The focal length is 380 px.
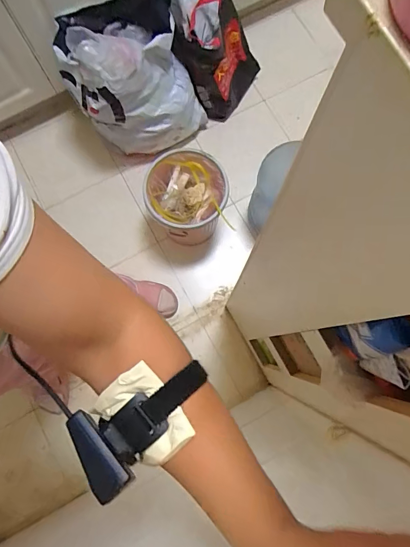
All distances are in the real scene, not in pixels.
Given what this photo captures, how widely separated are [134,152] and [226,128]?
16.02 inches

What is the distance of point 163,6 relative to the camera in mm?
1040

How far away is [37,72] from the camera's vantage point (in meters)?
1.118

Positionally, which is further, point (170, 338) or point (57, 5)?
point (57, 5)

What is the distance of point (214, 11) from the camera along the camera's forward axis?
1.107 metres

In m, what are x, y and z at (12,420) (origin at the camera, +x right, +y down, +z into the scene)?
(-0.615, 0.470, 1.202)

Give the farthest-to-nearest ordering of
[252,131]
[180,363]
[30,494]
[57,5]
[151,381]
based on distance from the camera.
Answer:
[252,131], [30,494], [57,5], [180,363], [151,381]

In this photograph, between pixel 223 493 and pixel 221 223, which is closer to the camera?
pixel 223 493

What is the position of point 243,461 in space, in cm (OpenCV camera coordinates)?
(3.2, 15.4, 30.7)

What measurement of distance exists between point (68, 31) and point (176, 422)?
1112 mm

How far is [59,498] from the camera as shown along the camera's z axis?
1142mm

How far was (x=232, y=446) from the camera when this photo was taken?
30.9 centimetres

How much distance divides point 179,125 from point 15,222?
1087mm

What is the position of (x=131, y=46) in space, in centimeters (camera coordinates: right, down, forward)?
(-20.1, -62.1, 102.7)

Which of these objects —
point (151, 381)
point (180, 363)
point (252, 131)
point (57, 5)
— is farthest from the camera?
point (252, 131)

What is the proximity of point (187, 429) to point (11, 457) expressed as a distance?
47.04 inches

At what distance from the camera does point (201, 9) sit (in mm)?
1083

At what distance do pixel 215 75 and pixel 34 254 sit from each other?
1116 millimetres

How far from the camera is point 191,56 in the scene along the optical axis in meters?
1.146

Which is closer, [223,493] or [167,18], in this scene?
[223,493]

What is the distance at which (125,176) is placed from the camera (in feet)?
4.205

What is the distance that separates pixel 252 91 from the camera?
1.407 m

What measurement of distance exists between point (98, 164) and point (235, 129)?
0.557 metres
